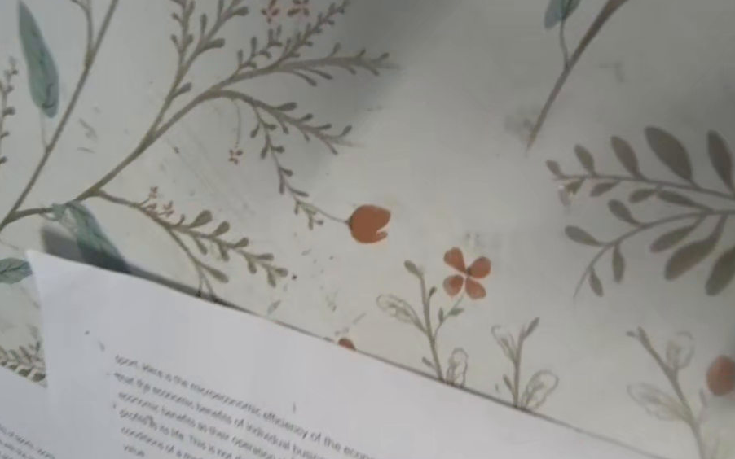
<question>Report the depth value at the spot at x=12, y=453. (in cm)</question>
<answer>25.0</answer>
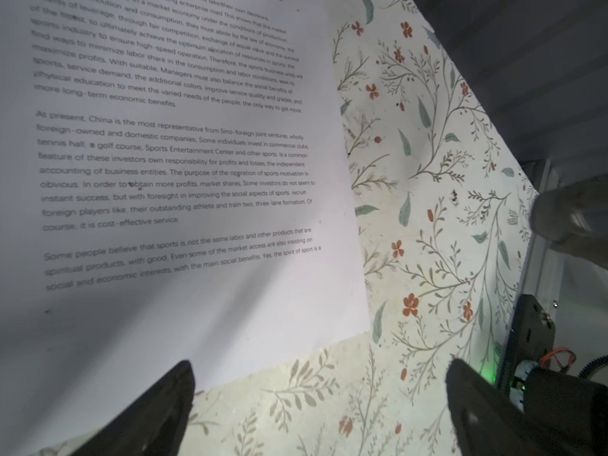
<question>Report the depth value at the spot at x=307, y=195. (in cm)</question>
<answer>18.5</answer>
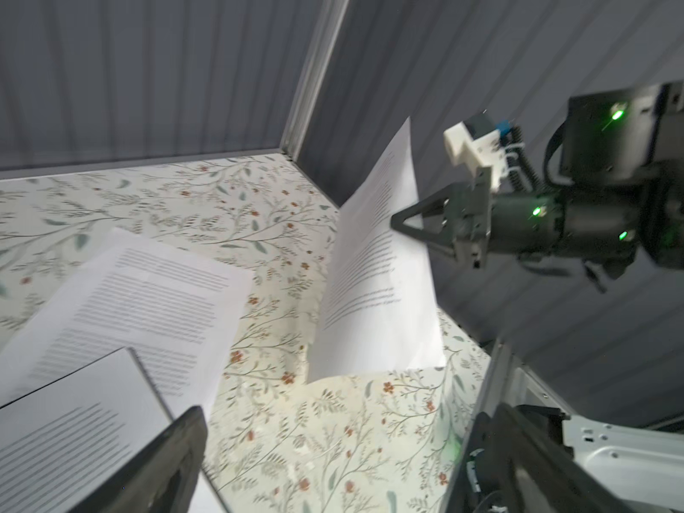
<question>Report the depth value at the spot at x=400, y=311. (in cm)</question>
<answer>28.8</answer>
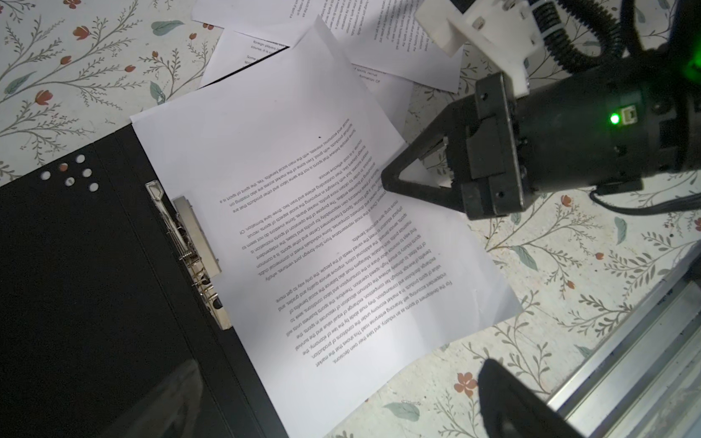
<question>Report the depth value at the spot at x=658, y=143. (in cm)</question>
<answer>13.2</answer>
